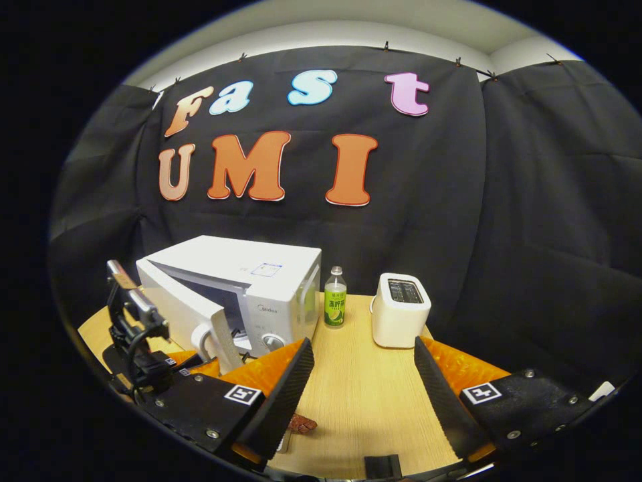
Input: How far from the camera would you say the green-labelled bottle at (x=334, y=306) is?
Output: approx. 554 millimetres
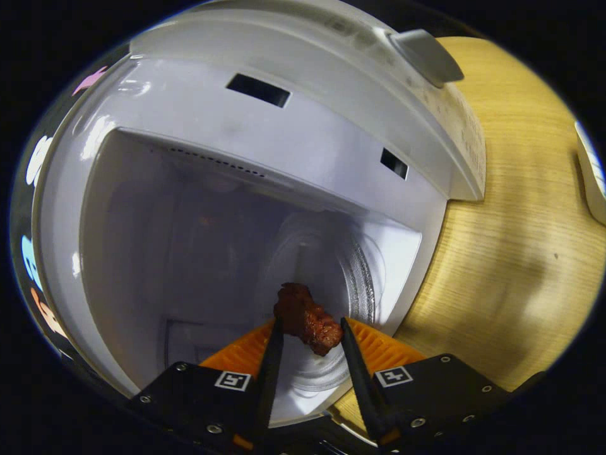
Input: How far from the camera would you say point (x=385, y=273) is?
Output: approx. 139 millimetres
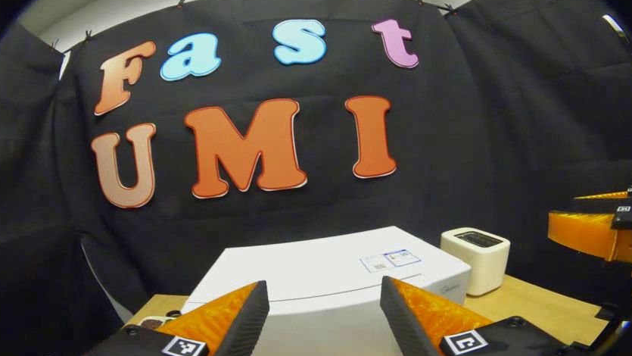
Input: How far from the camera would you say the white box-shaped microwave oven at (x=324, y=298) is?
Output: approx. 256 millimetres
